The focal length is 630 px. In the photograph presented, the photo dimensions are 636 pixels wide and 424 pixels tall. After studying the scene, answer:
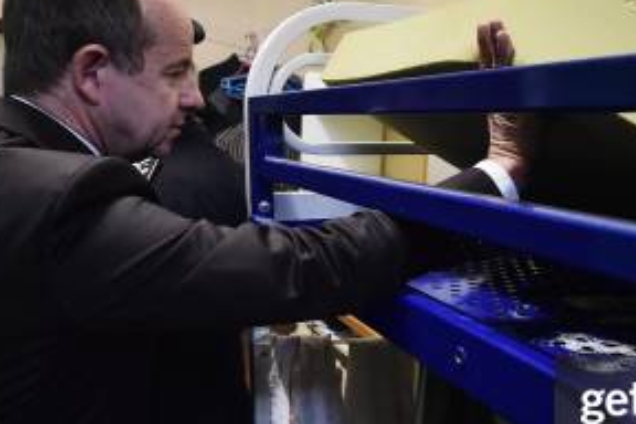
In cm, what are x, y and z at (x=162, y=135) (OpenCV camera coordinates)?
(-22, -11, 99)

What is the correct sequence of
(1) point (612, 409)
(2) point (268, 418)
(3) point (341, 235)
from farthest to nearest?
(2) point (268, 418)
(3) point (341, 235)
(1) point (612, 409)

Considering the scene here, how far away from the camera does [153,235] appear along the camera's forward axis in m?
0.66

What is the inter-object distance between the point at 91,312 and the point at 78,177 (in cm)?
14

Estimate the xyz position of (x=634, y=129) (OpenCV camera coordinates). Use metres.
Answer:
(0.29, -0.08, 0.54)

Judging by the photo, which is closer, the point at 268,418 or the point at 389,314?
the point at 389,314

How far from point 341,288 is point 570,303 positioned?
0.80ft

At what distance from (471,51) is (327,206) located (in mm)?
544

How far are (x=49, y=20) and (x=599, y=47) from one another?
69cm

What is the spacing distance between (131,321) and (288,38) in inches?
27.3

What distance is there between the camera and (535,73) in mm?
439

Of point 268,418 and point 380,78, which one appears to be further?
point 268,418

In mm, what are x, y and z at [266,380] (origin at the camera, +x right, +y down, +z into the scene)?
(-92, 318, 1180)

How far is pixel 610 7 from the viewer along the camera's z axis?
2.25 feet

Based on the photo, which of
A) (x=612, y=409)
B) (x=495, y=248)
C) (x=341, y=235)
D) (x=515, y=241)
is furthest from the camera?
(x=495, y=248)

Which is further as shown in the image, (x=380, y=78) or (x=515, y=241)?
(x=380, y=78)

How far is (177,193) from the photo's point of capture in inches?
47.4

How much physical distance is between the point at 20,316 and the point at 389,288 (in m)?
0.44

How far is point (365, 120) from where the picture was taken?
1.73 m

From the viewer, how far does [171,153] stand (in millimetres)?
1225

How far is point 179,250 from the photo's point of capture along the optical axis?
2.14 feet

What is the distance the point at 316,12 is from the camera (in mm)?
1188

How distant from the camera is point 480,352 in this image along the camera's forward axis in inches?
20.1
